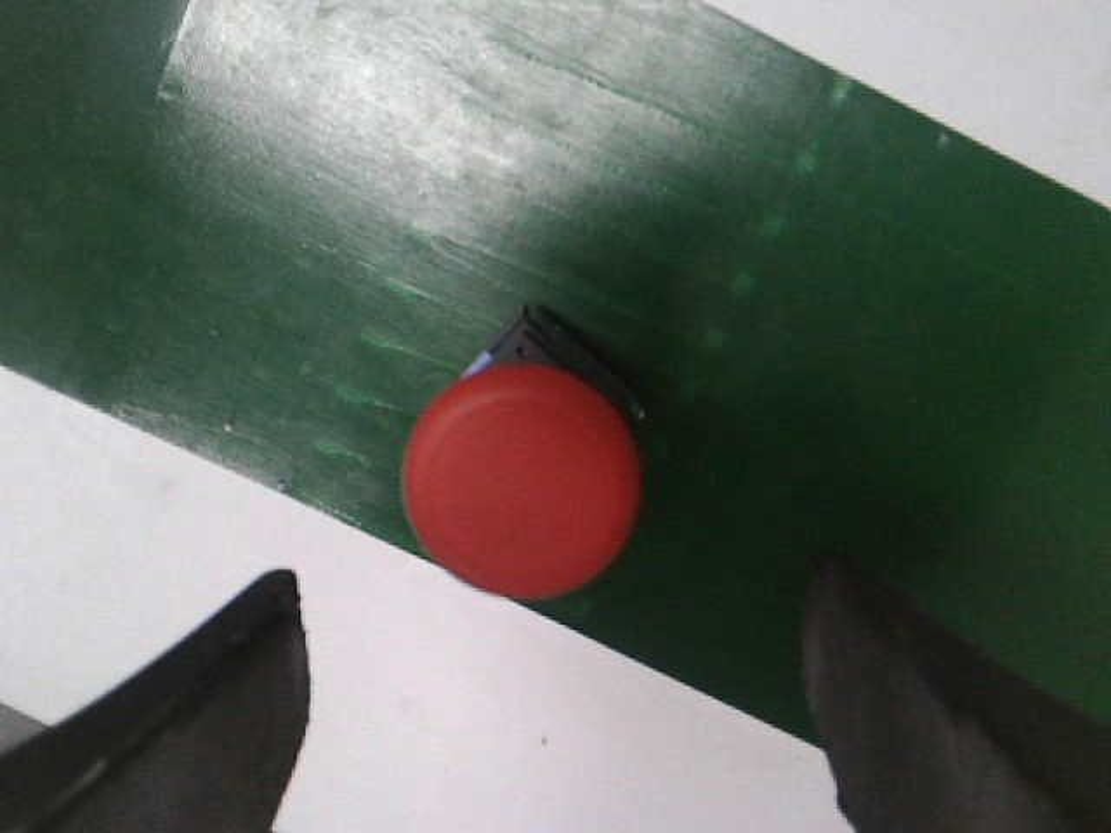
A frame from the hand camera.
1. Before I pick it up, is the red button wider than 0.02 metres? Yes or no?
yes
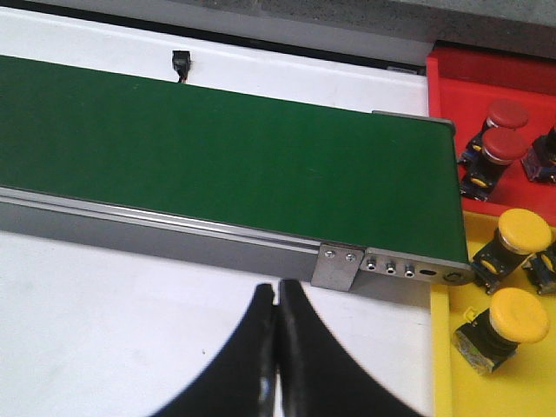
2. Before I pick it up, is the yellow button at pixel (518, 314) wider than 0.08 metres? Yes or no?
no
